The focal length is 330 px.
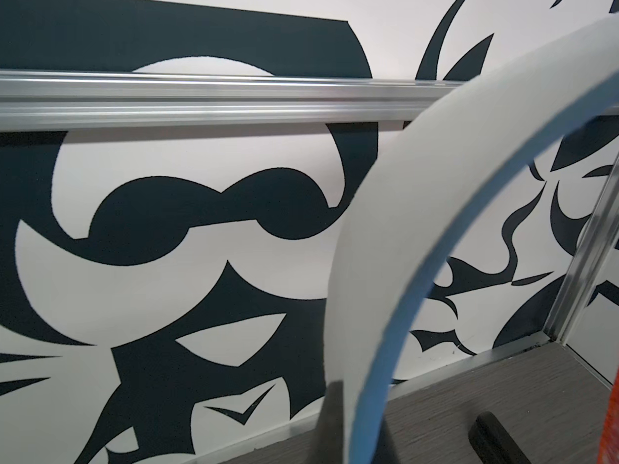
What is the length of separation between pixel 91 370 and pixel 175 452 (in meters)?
0.16

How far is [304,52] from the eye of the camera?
275 mm

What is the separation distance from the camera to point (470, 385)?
0.51 meters

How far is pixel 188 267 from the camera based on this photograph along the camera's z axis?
340 millimetres

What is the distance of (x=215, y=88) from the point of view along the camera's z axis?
0.25m

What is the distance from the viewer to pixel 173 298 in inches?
13.80

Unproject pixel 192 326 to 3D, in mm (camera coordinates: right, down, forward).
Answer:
(-121, 92, 372)

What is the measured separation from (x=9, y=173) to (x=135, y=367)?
0.21m

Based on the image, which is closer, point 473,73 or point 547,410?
point 473,73

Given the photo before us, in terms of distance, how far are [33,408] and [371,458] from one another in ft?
1.36

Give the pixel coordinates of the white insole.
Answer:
(374,248)

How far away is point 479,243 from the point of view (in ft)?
1.51

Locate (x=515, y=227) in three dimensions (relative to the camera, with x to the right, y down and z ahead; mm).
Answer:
(311, -7, 469)

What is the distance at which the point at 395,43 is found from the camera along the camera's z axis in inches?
11.49

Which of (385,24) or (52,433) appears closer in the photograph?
(385,24)

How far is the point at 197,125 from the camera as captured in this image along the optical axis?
256 mm

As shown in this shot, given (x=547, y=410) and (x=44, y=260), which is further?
(x=547, y=410)

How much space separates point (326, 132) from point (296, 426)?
376mm
